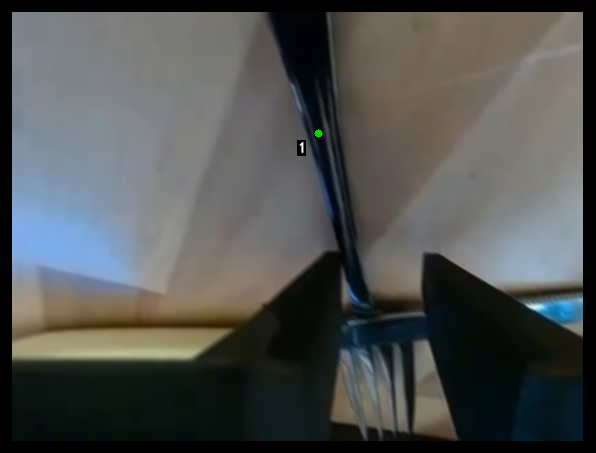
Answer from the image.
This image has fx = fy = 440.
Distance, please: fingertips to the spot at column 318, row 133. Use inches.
Roughly 1.7 in.

